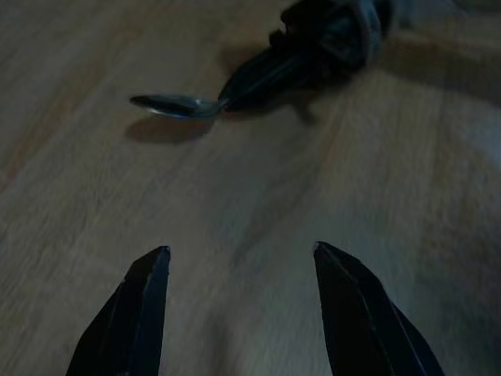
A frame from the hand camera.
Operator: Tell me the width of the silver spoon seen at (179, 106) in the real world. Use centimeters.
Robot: 1.7 cm.
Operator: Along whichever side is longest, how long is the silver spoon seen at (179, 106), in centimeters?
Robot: 6.5 cm.
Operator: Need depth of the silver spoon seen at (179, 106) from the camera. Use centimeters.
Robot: 26.4 cm.
